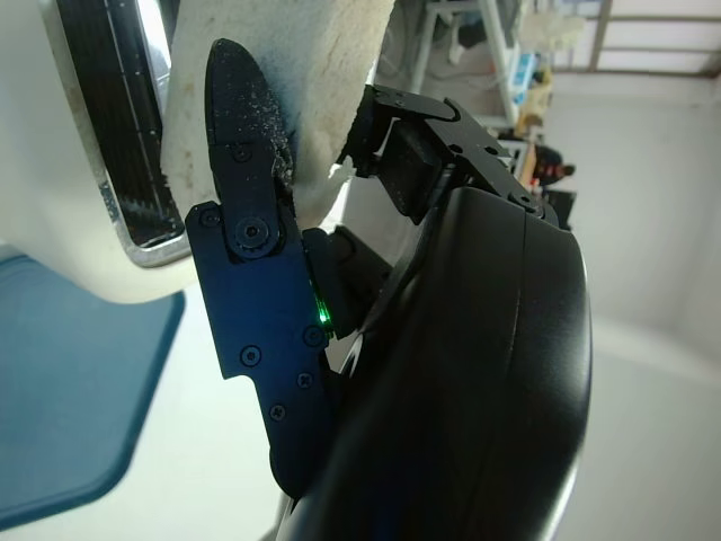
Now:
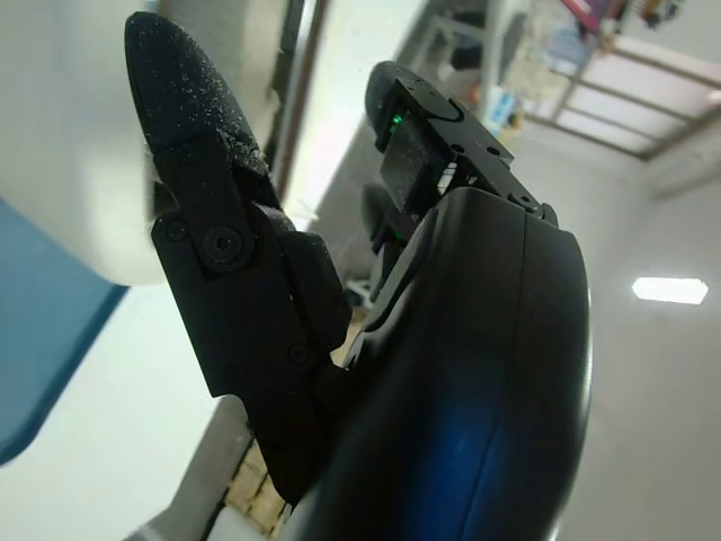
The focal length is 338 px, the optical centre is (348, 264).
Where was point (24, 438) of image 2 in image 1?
[121, 467]
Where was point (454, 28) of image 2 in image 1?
[453, 9]
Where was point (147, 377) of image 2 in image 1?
[217, 400]
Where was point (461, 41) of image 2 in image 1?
[465, 18]
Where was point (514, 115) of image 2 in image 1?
[539, 72]
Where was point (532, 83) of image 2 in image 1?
[547, 35]
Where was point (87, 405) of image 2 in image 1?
[169, 432]
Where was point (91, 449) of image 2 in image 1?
[183, 472]
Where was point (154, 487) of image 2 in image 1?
[250, 506]
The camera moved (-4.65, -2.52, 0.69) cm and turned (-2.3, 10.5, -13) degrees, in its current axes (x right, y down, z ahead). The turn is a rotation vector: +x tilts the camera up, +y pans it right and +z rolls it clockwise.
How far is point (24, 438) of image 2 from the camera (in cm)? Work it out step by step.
In image 1: (121, 467)
Lens distortion: too large to triangulate
Estimated depth ≈ 31.5 cm
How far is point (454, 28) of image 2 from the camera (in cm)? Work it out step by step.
In image 1: (453, 9)
Lens distortion: small
Corrected for the turn = (453, 9) rotated by (2.3, -10.5, 13) degrees = (445, 25)
Shift in x = 445 − 454 = -9 px, too small to triangulate
Estimated depth ≈ 207.0 cm
